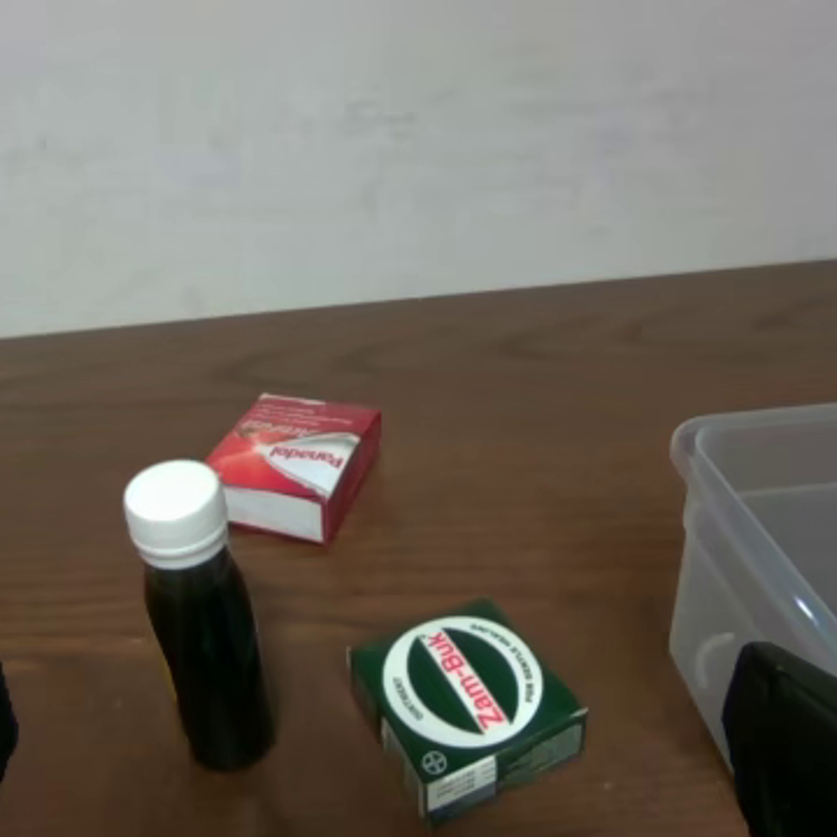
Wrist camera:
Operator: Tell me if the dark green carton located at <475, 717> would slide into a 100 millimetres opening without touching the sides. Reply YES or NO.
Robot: YES.
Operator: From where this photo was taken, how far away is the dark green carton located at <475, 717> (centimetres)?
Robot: 25 centimetres.
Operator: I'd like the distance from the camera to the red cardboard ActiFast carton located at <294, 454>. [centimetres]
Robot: 38 centimetres.
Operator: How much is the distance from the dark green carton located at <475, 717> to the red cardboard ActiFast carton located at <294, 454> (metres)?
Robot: 0.17 metres.
